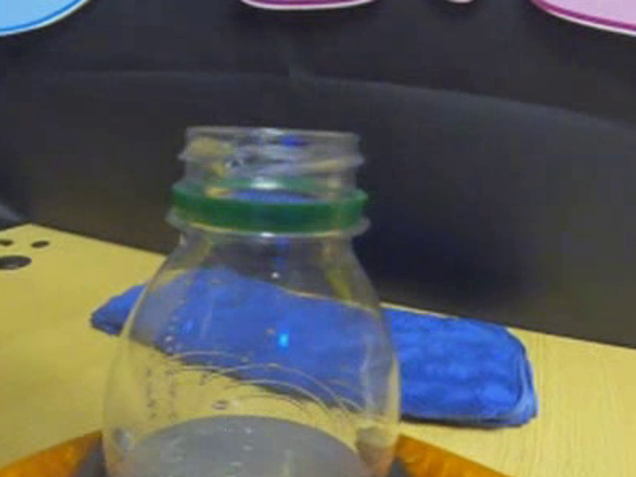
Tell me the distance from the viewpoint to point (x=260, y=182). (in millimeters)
94
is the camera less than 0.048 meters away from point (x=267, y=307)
Nope.
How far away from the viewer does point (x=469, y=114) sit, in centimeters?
42.0
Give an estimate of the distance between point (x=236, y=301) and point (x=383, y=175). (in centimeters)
37.8
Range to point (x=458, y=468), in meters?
0.119
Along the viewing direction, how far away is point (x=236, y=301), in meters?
0.095
